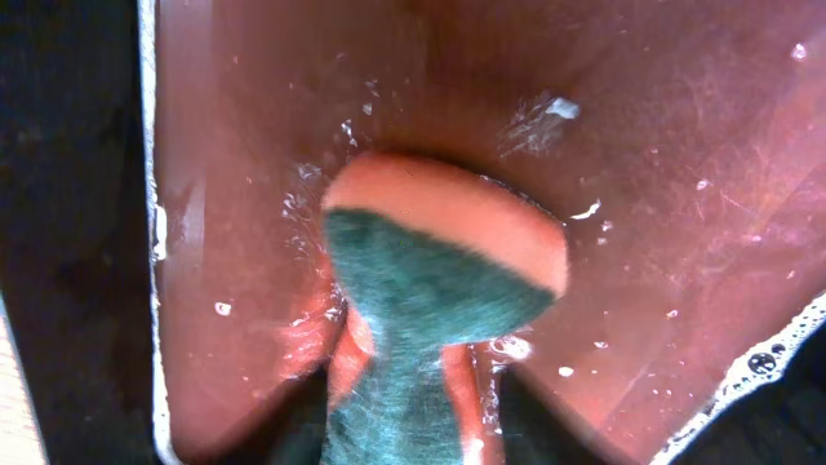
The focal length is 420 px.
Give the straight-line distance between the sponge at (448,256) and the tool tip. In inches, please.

The Euclidean distance from the gripper fingertips to the sponge at (448,256) is 1.3 in.

